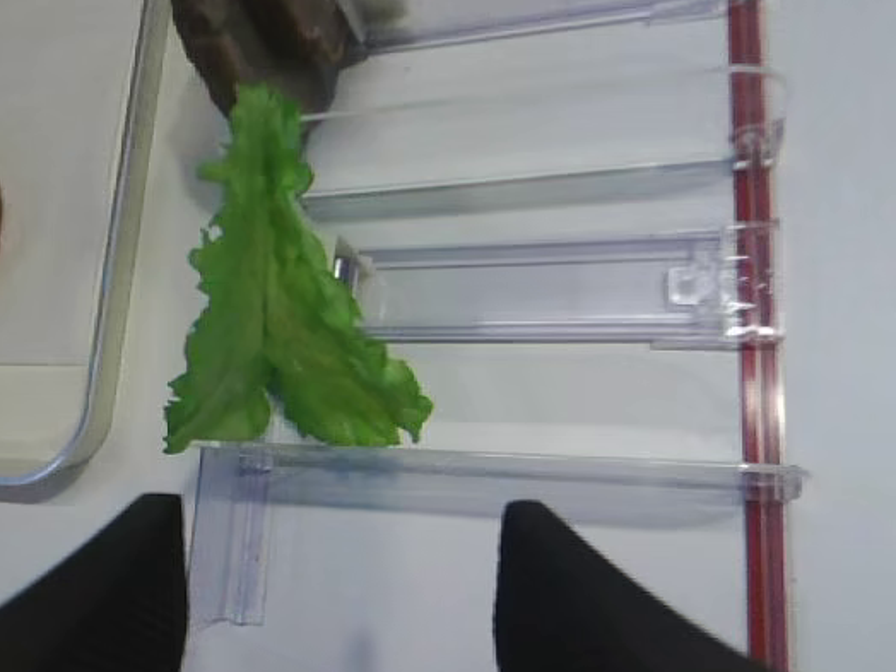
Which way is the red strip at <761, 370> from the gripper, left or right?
Right

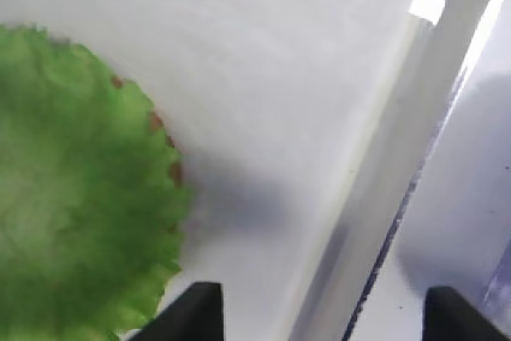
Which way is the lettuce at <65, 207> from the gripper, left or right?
Left

